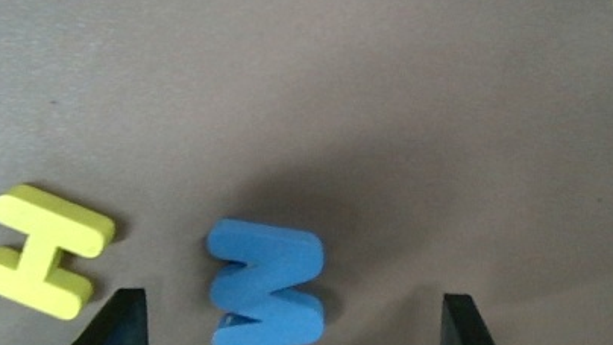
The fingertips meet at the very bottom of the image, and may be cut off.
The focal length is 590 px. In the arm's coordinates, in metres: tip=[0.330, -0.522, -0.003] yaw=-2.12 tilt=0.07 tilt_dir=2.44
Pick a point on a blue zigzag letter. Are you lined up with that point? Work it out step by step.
Blue zigzag letter: pixel (270, 316)
Where the gripper would land: (294, 329)
Error right in the picture ≈ -0.007 m
Error up in the picture ≈ 0.004 m
Picture right, in the arm's axes = (cos(yaw), sin(yaw)) = (cos(-2.12), sin(-2.12)) = (-0.522, -0.853)
Picture up, in the arm's axes = (-sin(yaw), cos(yaw)) = (0.853, -0.522)
Move = error right × picture right + error up × picture up = -0.007 × (-0.522, -0.853) + 0.004 × (0.853, -0.522) = (0.007, 0.004) m
Target = tip + move = (0.330, -0.522) + (0.007, 0.004) = (0.337, -0.518) m
Length of the move = √(0.007² + 0.004²) = 0.008 m
Lined up (within 0.02 m)? 0.008 < 0.02, so yes
